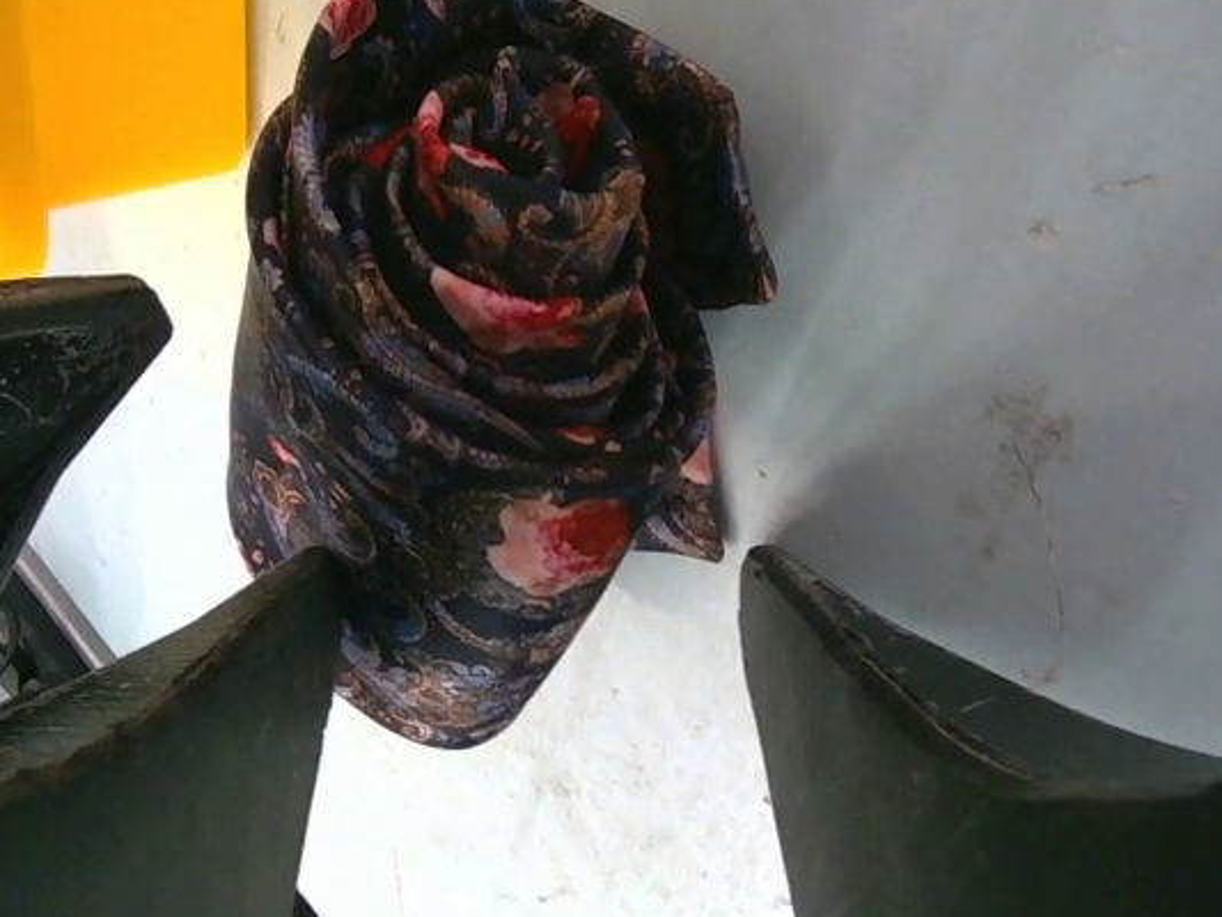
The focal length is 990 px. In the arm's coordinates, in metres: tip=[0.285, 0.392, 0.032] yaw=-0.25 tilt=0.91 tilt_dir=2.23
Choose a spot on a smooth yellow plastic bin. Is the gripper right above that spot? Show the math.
Smooth yellow plastic bin: at (14, 28)
Where the gripper would land: (535, 567)
Offset right in the picture ≈ -0.084 m
Offset up in the picture ≈ 0.078 m
Picture right, in the arm's axes = (cos(yaw), sin(yaw)) = (cos(-0.25), sin(-0.25)) = (0.969, -0.247)
Picture up, in the arm's axes = (-sin(yaw), cos(yaw)) = (0.247, 0.969)
Move = offset right × picture right + offset up × picture up = -0.084 × (0.969, -0.247) + 0.078 × (0.247, 0.969) = (-0.062, 0.096) m
New position = tip + move = (0.285, 0.392) + (-0.062, 0.096) = (0.223, 0.488) m
Length of the move = √((-0.062)² + 0.096²) = 0.114 m
Lined up (within 0.02 m)? 0.114 ≥ 0.02, so no
